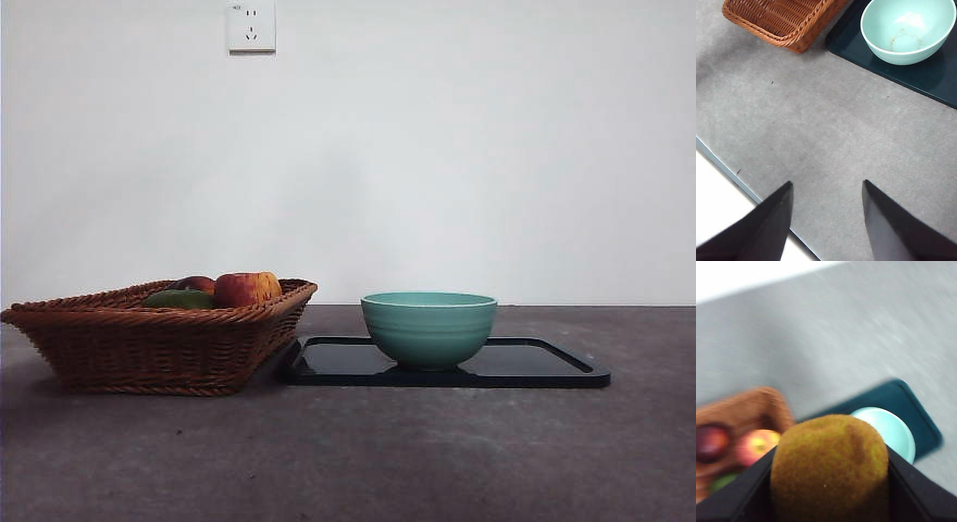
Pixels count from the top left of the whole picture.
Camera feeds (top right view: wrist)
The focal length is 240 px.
Measured from the camera, the bowl located at (908,29) is 37.7 centimetres away.
The depth of the surface at (809,224) is 31.7 centimetres.
The distance from the camera to the surface at (755,127) is 39.6 centimetres.
